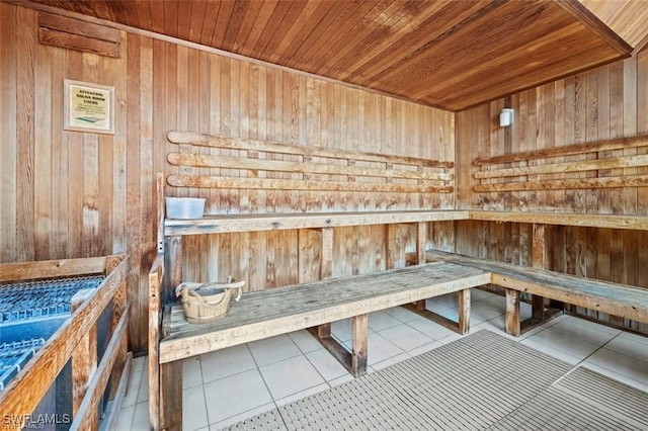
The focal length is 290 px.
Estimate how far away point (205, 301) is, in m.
1.516
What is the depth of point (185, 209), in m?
1.801
